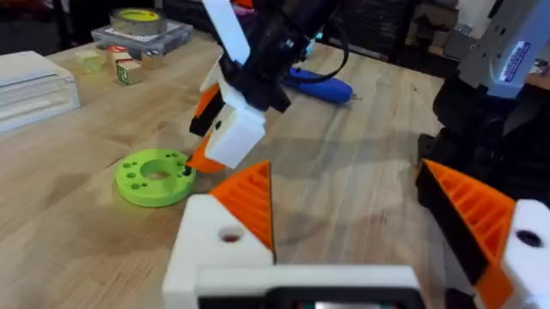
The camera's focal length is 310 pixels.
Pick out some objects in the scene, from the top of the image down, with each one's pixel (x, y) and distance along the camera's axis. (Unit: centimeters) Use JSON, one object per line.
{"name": "roll of tape", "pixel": [129, 21], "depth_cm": 64.1}
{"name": "clear plastic case", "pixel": [177, 34], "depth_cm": 71.0}
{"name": "wooden toy block", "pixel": [110, 50], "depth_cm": 58.4}
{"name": "wooden toy block", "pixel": [117, 57], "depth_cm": 56.3}
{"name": "wooden toy block", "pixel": [150, 59], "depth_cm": 60.0}
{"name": "wooden toy block", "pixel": [91, 61], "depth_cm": 55.5}
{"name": "wooden toy block", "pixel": [131, 72], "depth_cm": 54.4}

